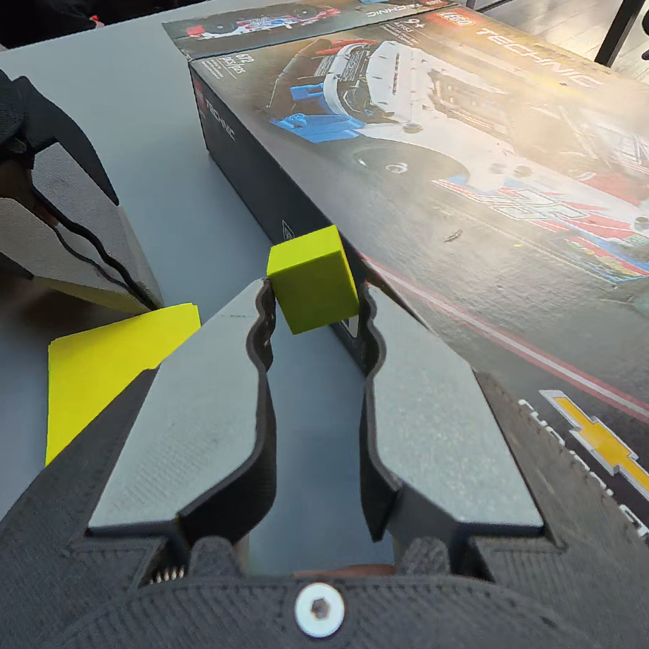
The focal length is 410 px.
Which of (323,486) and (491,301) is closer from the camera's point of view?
(491,301)

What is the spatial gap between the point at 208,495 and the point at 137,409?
0.027 meters

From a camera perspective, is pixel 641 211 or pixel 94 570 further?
pixel 641 211

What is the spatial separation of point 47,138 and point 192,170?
0.140 meters

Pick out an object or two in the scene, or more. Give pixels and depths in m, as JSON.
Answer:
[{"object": "lime-green cube", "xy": [313, 280], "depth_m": 0.134}, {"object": "large black toy-car box", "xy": [571, 240], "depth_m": 0.190}, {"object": "grey table", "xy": [125, 113], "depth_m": 0.399}]

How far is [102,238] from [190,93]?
0.284 m

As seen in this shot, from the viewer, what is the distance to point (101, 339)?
0.735 ft

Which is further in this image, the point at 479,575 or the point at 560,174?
the point at 560,174

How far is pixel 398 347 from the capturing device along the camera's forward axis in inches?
4.04

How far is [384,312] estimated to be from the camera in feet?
0.381

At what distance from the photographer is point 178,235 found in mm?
291

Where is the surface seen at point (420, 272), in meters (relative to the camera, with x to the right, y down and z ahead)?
(0.040, -0.022, 0.174)

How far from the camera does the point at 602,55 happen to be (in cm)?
160.6

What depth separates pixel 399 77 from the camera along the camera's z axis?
11.61 inches

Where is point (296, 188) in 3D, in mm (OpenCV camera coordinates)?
(-15, -69, 211)

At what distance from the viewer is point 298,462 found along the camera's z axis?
19.3 centimetres

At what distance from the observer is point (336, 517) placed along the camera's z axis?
0.179 m

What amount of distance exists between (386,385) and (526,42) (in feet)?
1.193
